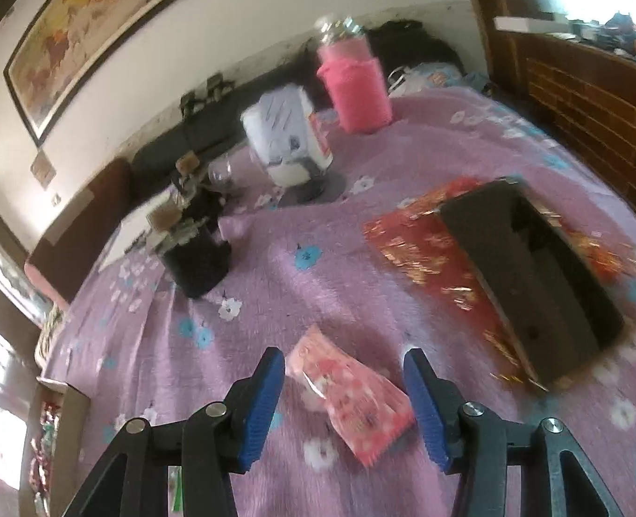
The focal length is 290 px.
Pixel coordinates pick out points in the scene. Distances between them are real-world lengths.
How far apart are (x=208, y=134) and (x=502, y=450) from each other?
1.577m

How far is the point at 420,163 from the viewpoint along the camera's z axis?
269 millimetres

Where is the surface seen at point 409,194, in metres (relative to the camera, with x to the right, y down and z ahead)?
(0.079, -0.057, 0.240)

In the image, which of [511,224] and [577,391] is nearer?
[577,391]

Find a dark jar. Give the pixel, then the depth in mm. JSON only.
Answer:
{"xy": [197, 257], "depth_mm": 256}

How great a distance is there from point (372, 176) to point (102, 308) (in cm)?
45.9

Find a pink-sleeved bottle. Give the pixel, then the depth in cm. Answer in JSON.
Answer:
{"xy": [356, 84], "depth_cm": 33.5}

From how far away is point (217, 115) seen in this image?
4.205 feet

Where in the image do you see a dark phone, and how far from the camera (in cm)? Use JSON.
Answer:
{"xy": [531, 276], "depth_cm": 14.0}

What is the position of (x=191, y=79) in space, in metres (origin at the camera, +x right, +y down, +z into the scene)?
(-0.741, -1.029, 1.301)

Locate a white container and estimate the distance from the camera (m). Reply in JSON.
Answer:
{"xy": [288, 136], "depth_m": 0.280}

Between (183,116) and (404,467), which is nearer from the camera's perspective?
(404,467)

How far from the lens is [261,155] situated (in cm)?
31.6

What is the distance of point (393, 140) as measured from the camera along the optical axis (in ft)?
1.066

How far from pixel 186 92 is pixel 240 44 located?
0.414 meters

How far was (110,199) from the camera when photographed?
4.540ft

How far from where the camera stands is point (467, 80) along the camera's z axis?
3.277ft

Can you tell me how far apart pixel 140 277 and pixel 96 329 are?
0.383ft

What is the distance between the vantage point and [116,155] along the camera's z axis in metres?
1.566

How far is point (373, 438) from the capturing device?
0.393ft

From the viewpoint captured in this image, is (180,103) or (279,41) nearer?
(279,41)
